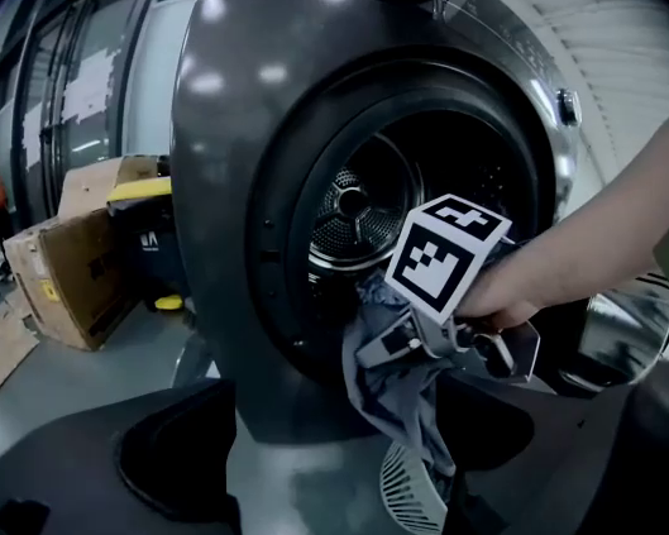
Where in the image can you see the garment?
(411,400)

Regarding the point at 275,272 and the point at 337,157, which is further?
the point at 275,272

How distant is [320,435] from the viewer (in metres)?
0.333

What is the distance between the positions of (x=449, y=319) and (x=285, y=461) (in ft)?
1.629

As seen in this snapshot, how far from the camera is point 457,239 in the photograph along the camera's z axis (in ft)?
0.374

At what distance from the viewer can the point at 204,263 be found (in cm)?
15.3

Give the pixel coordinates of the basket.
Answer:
(411, 488)

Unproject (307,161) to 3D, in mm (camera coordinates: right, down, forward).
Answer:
(-21, -85, 144)

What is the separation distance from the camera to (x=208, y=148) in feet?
0.385

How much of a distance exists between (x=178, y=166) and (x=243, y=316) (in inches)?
5.80

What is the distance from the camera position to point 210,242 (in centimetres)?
14.6

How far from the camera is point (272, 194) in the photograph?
149 millimetres

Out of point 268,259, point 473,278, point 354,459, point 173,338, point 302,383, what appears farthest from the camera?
point 173,338

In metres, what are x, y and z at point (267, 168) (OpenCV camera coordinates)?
(-0.051, -0.076, 0.136)

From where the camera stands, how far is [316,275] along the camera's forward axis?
0.675m

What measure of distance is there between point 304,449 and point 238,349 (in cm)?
37.9

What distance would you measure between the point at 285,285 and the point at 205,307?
8.7cm

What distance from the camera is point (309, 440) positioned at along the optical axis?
342mm

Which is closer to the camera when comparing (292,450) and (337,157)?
(337,157)
